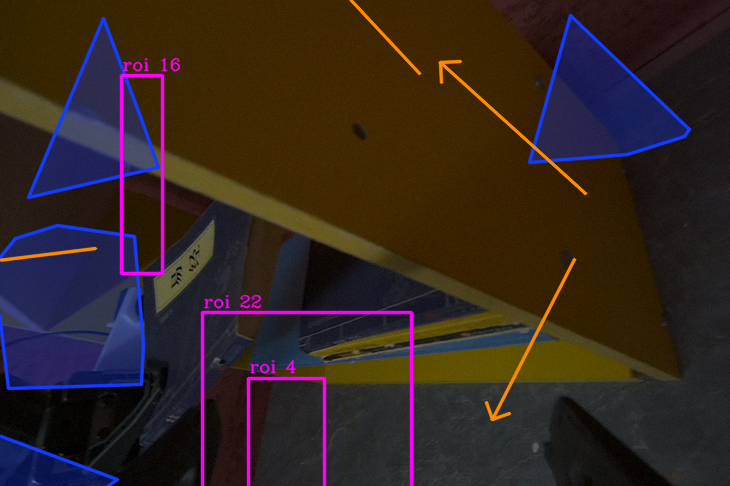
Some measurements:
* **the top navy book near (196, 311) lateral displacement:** Left: 115 mm.
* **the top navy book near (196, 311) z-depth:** 216 mm.
